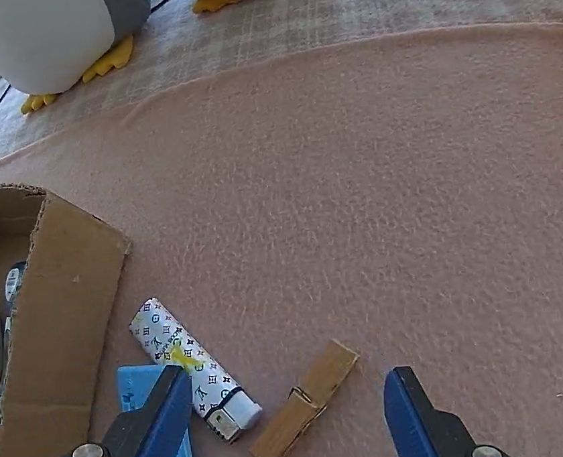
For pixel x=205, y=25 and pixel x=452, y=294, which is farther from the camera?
Pixel x=205, y=25
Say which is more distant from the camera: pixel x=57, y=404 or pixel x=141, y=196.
Pixel x=141, y=196
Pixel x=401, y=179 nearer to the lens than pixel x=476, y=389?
No
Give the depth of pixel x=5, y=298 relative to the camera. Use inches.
About 10.0 inches
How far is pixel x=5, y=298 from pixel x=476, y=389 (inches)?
About 12.0 inches
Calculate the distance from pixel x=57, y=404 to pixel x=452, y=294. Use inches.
About 7.5 inches
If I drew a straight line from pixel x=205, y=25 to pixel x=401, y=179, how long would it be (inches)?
About 8.3 inches
